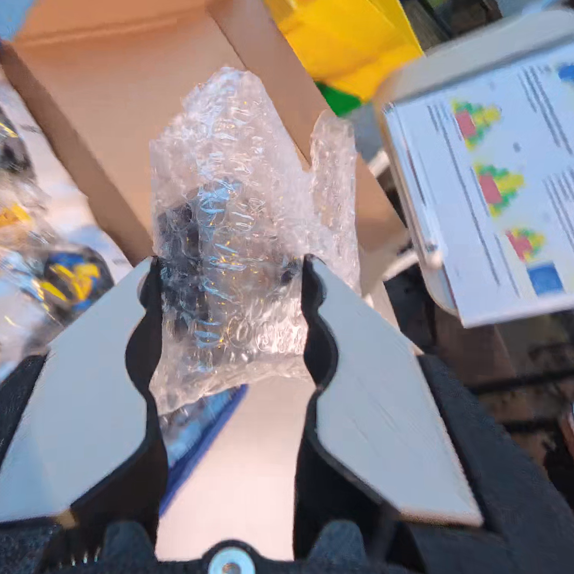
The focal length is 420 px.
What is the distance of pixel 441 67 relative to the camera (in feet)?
1.816

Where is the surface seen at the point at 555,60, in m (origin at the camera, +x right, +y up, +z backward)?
(0.287, 0.246, -0.517)

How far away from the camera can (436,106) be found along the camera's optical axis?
53.5 centimetres

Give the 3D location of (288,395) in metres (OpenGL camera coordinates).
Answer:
(-0.005, -0.124, -0.460)

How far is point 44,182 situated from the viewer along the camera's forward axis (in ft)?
0.911

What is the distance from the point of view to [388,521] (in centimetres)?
6.4

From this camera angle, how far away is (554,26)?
1.751 feet

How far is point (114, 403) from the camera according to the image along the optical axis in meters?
0.075

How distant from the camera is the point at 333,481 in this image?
70 millimetres

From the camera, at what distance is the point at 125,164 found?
324mm

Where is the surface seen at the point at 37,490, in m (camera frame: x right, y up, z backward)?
(-0.039, -0.032, -0.059)

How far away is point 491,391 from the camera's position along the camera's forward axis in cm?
205.0
